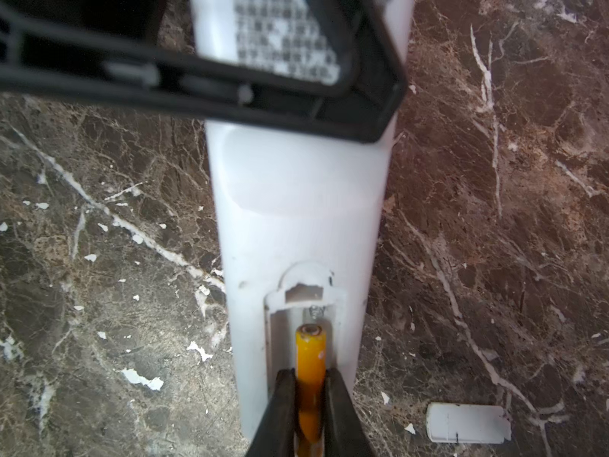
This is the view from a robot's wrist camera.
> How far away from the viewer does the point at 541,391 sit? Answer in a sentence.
The point at 541,391 lies at roughly 198 mm from the camera.
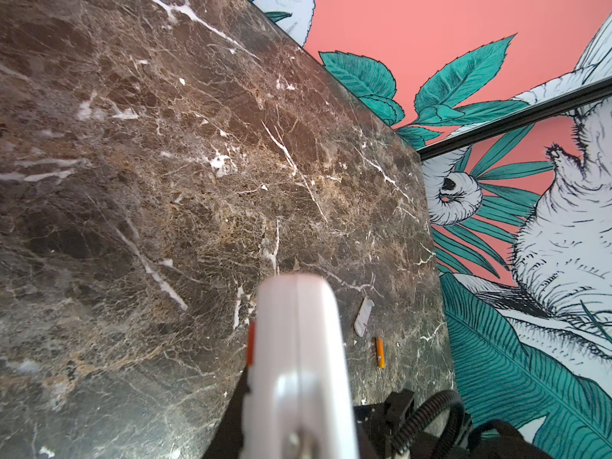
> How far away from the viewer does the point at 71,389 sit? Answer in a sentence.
The point at 71,389 lies at roughly 160 mm from the camera.
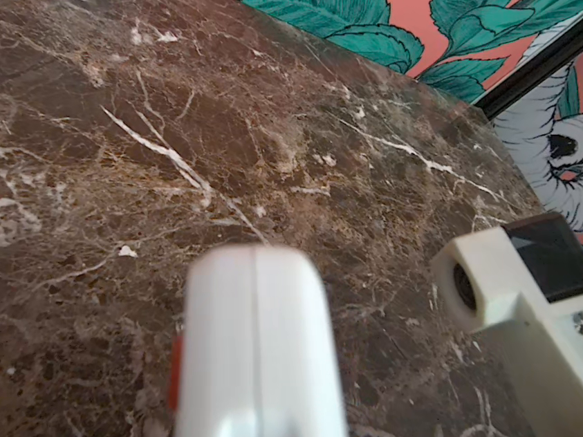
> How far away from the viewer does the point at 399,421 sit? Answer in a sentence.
The point at 399,421 lies at roughly 295 mm from the camera.
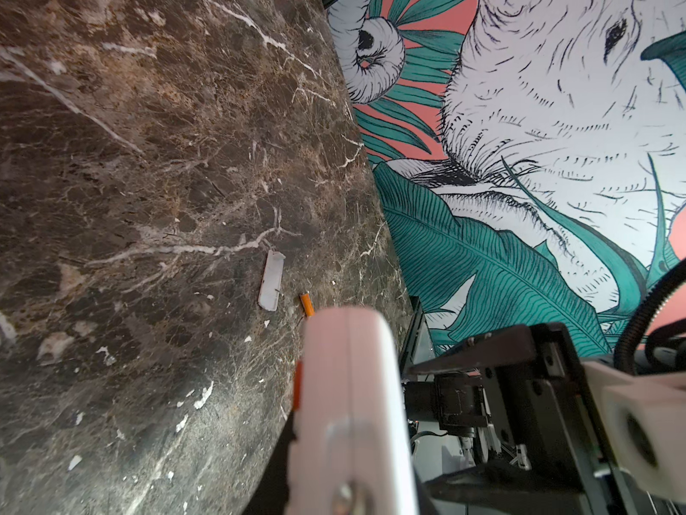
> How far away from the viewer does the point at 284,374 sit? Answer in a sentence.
The point at 284,374 lies at roughly 308 mm from the camera.
